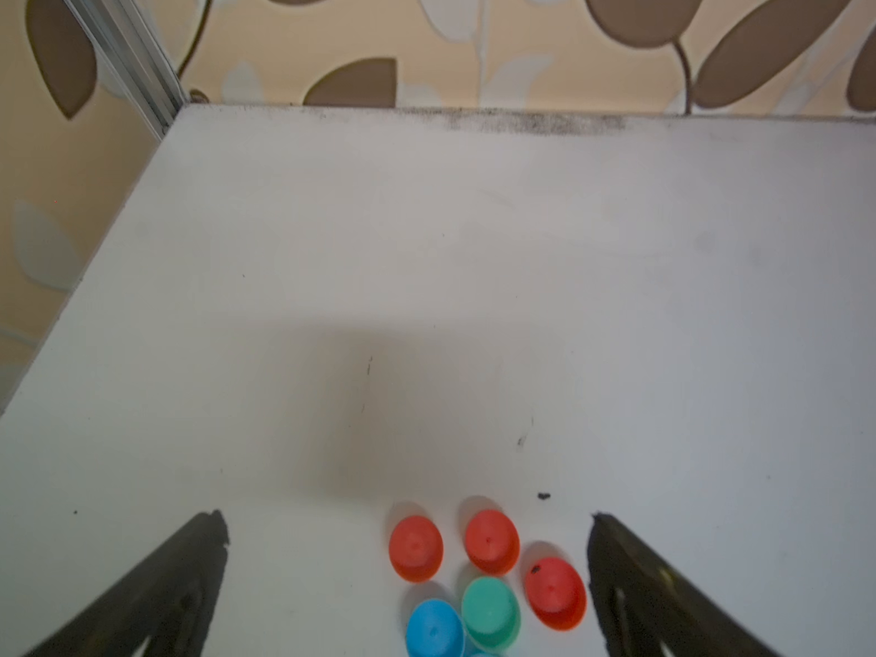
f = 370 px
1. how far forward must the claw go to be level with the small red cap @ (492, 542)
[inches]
~2.2 inches
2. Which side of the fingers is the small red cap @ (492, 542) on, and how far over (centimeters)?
4.4 centimeters right
